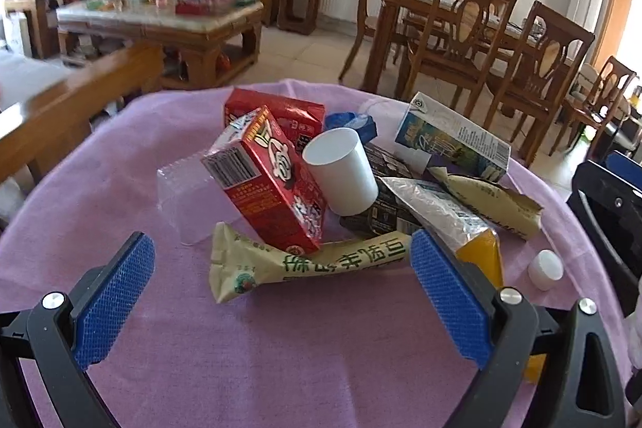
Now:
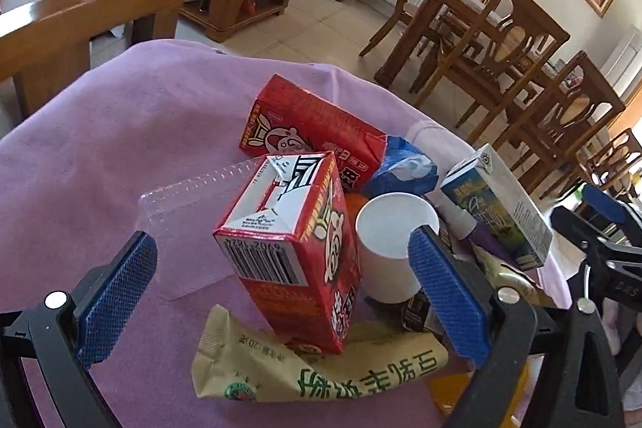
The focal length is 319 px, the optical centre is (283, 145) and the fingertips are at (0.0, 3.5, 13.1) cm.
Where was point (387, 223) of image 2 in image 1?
[327, 148]
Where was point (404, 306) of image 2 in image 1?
[369, 216]
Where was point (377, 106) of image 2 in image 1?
[327, 96]
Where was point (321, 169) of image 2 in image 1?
[257, 115]
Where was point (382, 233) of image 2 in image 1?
[324, 154]
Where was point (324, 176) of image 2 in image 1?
[256, 118]
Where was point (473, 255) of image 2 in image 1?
[434, 180]
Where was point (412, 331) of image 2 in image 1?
[382, 234]
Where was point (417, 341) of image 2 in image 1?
[385, 236]
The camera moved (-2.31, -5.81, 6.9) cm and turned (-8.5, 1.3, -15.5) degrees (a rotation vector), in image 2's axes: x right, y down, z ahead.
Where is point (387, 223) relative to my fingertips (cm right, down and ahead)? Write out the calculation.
In image 1: (327, 148)
Lens distortion: small
With the camera's turn undone = (327, 148) rotated by (8.5, -1.3, 15.5) degrees = (324, 112)
Parallax in y = 112 − 223 = -111 px
Pixels from centre = 112 − 145 = -33 px
Depth = (focal length × move down − pixels from centre × move ahead) / parallax = (319 × (-5.81) − (-33) × 6.9) / (-111) = (-1853.39 − (-227.7)) / (-111) = -1625.69 / (-111) = 14.6 cm
Right of the camera ≈ 5.1 cm
Down from the camera ≈ 3.8 cm
From the fingertips = (right, down, depth) − fingertips = (5.1, 3.8, 14.6) − (0.0, 3.5, 13.1) = (5.1, 0.3, 1.5) cm
Would closing now pinch that exact spot? no
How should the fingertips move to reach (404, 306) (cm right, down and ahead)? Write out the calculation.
In image 1: (369, 216)
Lens distortion: too large to triangulate
Depth by eye ≈ 15.5 cm
Right of the camera ≈ 6.9 cm
Down from the camera ≈ 9.2 cm
From the fingertips = (right, down, depth) − fingertips = (6.9, 9.2, 15.5) − (0.0, 3.5, 13.1) = (6.9, 5.7, 2.4) cm
Would closing now pinch that exact spot? no
